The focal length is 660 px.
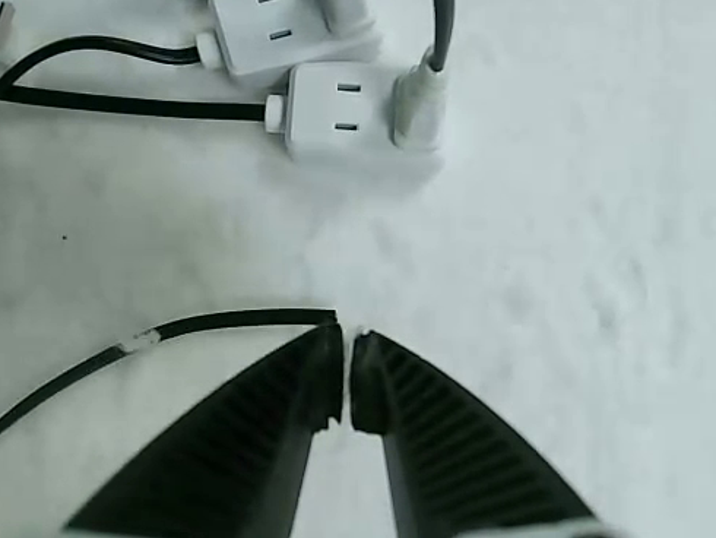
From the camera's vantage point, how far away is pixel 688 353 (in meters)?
0.206

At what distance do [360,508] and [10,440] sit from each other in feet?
0.363

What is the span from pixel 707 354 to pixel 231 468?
0.169 metres

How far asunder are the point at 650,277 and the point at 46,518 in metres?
0.202

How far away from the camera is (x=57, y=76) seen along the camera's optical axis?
0.216 meters

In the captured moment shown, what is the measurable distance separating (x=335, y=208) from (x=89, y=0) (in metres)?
0.106

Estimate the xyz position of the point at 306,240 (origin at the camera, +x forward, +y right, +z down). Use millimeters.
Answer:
(211, -17, -9)

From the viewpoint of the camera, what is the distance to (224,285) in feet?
0.692

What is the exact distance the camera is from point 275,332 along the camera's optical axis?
0.210 meters

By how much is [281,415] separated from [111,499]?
2.9 centimetres

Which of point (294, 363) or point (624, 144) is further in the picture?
point (624, 144)

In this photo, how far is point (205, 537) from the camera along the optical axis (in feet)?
0.266

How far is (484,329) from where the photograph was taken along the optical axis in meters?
0.208

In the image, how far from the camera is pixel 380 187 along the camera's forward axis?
0.694ft

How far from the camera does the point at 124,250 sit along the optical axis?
0.212m

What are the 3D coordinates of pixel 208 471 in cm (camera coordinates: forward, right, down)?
(9.4, -2.1, 2.8)

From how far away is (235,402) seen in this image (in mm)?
111

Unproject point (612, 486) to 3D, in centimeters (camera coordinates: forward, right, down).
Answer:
(20.5, 7.8, 6.6)

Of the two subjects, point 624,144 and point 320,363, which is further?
point 624,144

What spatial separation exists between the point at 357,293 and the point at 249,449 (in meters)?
0.113

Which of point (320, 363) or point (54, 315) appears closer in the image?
point (320, 363)
